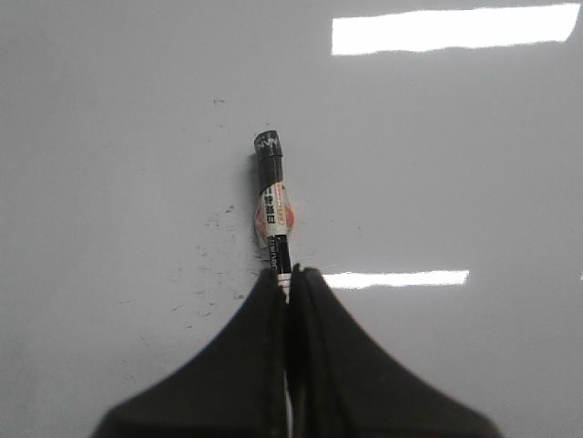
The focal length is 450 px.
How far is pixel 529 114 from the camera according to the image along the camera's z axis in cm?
37.0

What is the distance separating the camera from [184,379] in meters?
0.07

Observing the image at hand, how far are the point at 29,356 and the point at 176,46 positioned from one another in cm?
26.6

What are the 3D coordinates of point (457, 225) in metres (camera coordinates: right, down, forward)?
(0.129, 0.021, 0.349)

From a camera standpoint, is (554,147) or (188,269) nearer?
(188,269)

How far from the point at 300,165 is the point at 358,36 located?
125 millimetres

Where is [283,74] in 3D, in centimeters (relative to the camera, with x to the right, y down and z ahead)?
(-0.7, -10.5, 37.7)

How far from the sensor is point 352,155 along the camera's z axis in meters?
0.36

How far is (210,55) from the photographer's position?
1.245 ft

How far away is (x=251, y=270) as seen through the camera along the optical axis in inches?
13.41

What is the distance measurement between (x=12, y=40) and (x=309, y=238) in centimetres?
30.0

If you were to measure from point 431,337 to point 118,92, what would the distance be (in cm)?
31.2

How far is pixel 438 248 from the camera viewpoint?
34.5 cm

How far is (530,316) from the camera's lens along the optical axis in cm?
33.4

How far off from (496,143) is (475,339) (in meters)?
0.15

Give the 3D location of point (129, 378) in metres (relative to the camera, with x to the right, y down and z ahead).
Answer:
(-0.116, 0.128, 0.323)

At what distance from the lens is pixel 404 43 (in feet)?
1.26

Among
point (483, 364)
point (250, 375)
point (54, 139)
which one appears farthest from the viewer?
point (54, 139)

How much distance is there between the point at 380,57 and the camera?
380 mm

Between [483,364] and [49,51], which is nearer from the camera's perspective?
[483,364]

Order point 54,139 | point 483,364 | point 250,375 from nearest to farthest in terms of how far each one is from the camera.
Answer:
point 250,375 → point 483,364 → point 54,139

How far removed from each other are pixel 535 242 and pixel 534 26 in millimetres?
186
